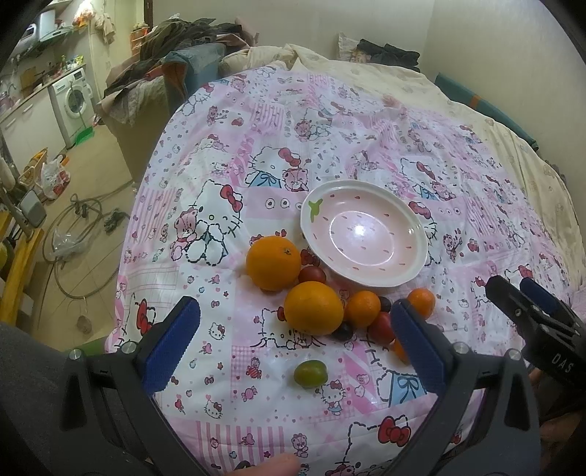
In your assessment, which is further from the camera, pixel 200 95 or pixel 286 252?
pixel 200 95

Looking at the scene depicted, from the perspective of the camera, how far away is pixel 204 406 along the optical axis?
153 millimetres

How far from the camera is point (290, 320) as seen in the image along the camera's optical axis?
0.214 meters

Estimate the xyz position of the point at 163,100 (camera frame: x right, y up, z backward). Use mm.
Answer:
(-418, 430, -540)

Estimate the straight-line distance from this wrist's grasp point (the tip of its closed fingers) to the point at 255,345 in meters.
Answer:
0.114

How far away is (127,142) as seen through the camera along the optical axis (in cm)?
64.6

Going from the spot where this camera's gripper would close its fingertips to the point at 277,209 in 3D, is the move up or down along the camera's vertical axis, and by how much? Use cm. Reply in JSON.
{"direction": "up", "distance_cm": 7.2}

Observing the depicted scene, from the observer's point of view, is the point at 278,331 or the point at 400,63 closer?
the point at 278,331

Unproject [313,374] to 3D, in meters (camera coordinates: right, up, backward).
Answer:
(0.018, -0.129, -0.180)

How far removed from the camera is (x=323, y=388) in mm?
187

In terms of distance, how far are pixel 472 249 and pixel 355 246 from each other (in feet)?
0.816

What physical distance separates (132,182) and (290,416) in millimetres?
1357

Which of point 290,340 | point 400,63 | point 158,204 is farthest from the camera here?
point 400,63

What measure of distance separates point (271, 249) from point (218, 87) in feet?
1.470

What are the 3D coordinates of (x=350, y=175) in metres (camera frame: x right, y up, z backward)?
(0.105, 0.112, -0.402)

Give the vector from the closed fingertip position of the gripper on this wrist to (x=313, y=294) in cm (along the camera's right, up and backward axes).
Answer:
(1.9, -2.3, -8.1)

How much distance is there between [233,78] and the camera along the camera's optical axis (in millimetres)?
481

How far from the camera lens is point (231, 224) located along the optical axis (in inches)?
11.44

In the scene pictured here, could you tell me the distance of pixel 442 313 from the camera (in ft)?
0.799

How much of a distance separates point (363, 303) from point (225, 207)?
215mm

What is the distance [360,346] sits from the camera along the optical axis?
224mm

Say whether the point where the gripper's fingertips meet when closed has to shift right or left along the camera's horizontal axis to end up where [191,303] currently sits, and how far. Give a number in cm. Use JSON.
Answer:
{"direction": "left", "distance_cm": 4.9}

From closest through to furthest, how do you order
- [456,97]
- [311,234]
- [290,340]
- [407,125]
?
[290,340]
[311,234]
[407,125]
[456,97]

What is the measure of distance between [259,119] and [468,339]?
0.578 meters

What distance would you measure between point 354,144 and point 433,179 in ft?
0.664

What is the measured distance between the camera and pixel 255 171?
36.8cm

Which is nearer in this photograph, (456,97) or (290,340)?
(290,340)
